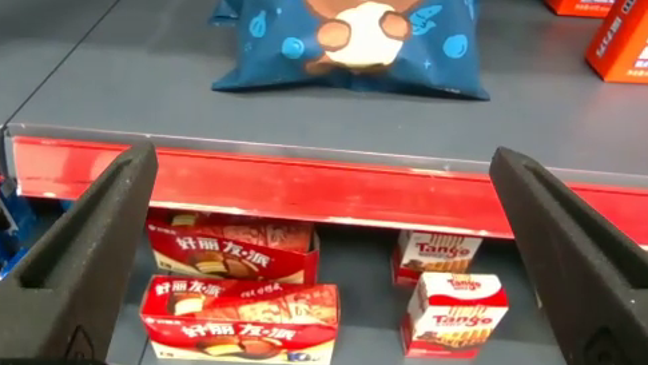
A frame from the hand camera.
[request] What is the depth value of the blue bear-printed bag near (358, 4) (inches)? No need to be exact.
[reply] 11 in
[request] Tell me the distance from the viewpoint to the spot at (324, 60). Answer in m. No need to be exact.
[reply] 0.29 m
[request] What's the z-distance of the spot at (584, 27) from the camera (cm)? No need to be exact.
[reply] 44 cm
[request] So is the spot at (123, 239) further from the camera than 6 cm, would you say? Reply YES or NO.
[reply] YES
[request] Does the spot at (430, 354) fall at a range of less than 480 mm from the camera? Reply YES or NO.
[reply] NO
